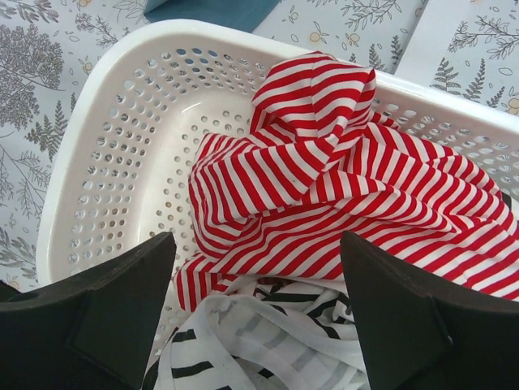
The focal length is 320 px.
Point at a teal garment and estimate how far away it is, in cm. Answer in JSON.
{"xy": [242, 15], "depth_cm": 28.0}
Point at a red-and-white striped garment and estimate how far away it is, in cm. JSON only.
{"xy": [374, 191], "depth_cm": 17.7}
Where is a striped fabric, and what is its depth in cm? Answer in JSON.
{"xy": [293, 339], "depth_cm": 18.1}
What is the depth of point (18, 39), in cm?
32.2
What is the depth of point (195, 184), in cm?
20.4
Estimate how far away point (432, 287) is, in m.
0.08
